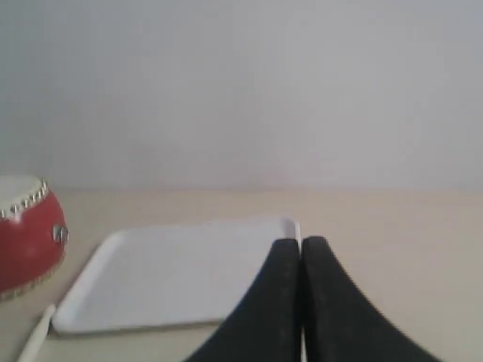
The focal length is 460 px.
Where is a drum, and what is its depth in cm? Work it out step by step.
Location: (28, 223)
Endpoints: (30, 176), (30, 287)
Size in pixels = 287 - 176 = 111 px
True size: about 13.3 cm
Depth = focal length * true size / size in pixels = 460 * 13.3 / 111 = 55.1 cm
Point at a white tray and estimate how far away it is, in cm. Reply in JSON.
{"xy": [158, 275], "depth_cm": 55.6}
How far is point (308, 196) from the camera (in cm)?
73.4
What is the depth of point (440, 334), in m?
0.436
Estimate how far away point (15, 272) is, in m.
0.532
